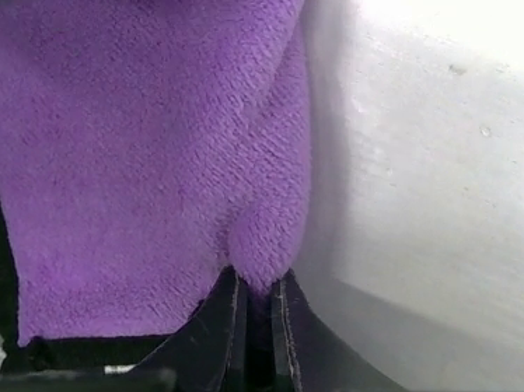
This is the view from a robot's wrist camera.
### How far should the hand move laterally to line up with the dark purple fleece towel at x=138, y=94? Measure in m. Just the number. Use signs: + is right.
-0.029

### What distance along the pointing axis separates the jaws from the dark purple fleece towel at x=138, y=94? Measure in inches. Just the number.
1.0

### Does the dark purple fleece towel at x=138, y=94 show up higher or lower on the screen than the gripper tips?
higher

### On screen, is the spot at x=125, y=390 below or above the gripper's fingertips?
below

